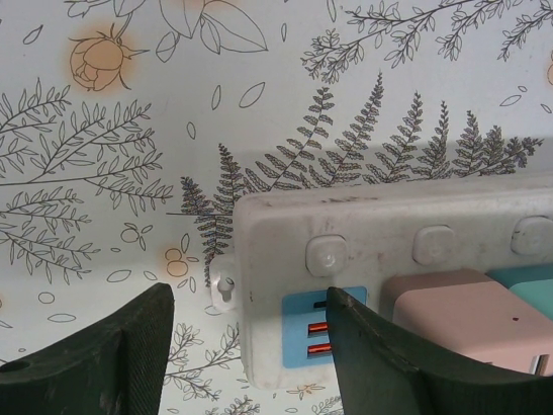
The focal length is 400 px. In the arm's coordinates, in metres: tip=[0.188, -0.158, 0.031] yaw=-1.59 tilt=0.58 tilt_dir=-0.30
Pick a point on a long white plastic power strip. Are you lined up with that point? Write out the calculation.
Long white plastic power strip: pixel (410, 212)
Spot straight below the gripper: (248, 293)
Error right in the picture: about 0.059 m
Error up in the picture: about 0.030 m
Picture right, in the arm's axes = (cos(yaw), sin(yaw)) = (cos(-1.59), sin(-1.59)) = (-0.019, -1.000)
Picture up, in the arm's axes = (-sin(yaw), cos(yaw)) = (1.000, -0.019)
Move = error right * picture right + error up * picture up = 0.059 * (-0.019, -1.000) + 0.030 * (1.000, -0.019) = (0.029, -0.060) m
New position = tip + move = (0.188, -0.158) + (0.029, -0.060) = (0.217, -0.218) m
Distance to move = sqrt(0.029^2 + (-0.060)^2) = 0.067 m
Lined up (within 0.02 m)? 0.067 >= 0.02, so no
